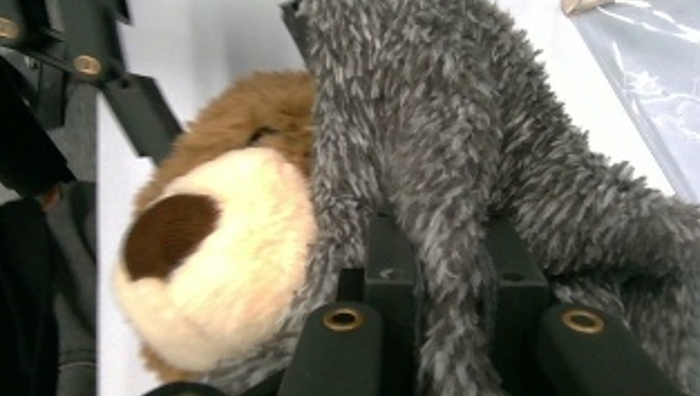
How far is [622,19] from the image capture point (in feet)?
0.855

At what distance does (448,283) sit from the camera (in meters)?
0.077

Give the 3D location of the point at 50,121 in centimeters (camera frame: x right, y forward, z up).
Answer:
(-71.9, 122.7, 18.3)

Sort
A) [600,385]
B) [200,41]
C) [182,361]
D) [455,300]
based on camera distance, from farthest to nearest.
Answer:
[200,41] → [182,361] → [455,300] → [600,385]

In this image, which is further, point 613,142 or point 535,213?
point 613,142

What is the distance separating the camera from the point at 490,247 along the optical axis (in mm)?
80

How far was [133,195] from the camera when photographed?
257 millimetres

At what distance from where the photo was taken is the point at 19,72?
1.322 meters

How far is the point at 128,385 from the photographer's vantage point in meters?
0.211

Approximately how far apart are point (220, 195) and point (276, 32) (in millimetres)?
197

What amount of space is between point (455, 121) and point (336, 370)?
0.051 metres

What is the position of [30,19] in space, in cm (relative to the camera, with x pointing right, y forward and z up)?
(-9.1, 14.6, 5.1)

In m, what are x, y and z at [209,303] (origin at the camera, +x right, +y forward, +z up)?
(-0.032, 0.116, -0.025)

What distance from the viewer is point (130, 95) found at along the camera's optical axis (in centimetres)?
15.0

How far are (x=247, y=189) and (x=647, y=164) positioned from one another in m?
0.189

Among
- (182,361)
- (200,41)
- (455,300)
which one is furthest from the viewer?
(200,41)

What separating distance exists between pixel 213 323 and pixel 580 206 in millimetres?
84

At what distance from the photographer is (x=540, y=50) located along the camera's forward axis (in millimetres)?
260

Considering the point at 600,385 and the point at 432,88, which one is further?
the point at 432,88

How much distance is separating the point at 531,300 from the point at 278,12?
278 millimetres

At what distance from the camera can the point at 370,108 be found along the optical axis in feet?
0.321

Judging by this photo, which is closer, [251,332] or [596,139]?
[251,332]
